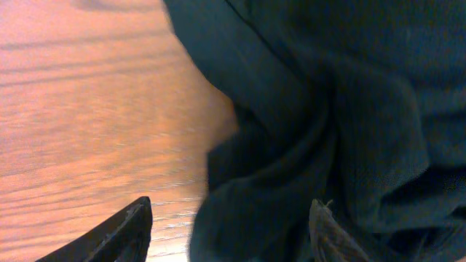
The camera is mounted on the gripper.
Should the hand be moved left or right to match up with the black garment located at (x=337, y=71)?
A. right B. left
A.
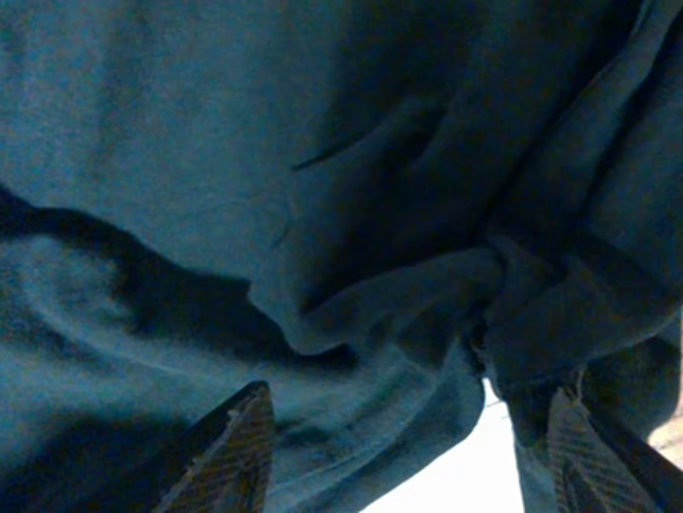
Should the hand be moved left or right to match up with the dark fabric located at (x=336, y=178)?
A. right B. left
B.
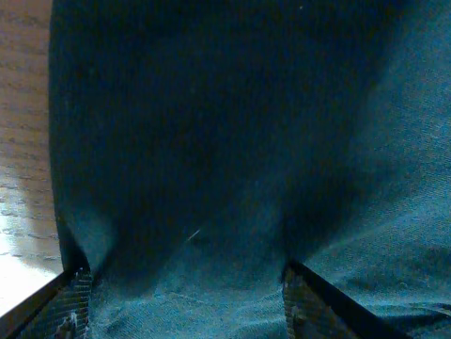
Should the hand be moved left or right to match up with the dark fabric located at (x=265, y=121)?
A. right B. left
A.
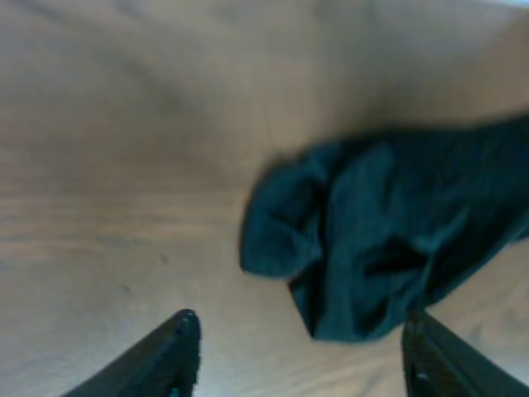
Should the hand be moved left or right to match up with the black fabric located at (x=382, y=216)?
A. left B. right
B.
